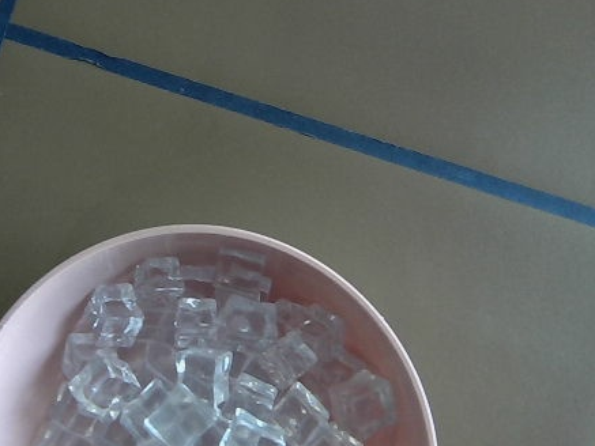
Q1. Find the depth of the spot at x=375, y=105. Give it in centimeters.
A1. 36.4cm or so.

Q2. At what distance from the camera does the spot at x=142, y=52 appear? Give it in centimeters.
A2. Looks like 36.3cm.

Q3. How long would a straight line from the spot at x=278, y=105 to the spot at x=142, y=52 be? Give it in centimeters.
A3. Just about 8.5cm.

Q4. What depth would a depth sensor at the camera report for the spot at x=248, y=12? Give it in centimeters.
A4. Roughly 36.4cm from the viewpoint.

